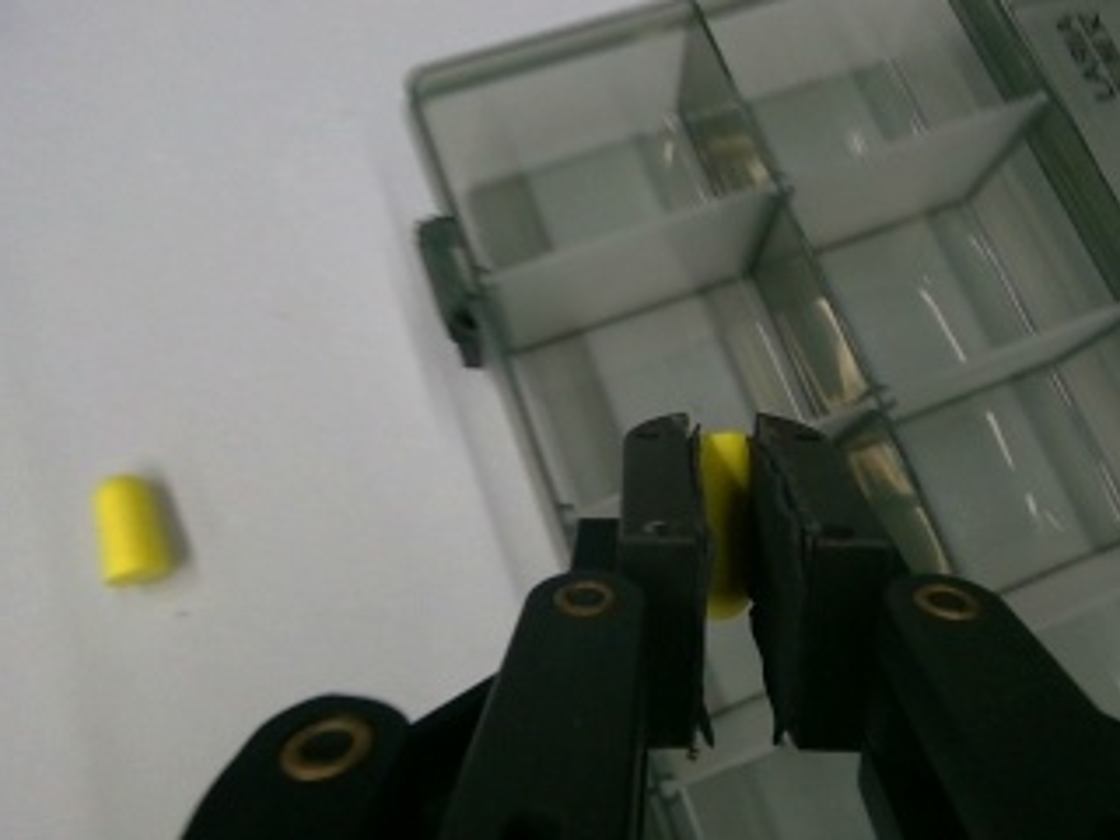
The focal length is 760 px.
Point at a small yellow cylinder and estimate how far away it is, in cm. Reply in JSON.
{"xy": [127, 505], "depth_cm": 16.7}
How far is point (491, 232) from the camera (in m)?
0.194
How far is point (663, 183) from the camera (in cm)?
19.8
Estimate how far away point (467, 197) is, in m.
0.196
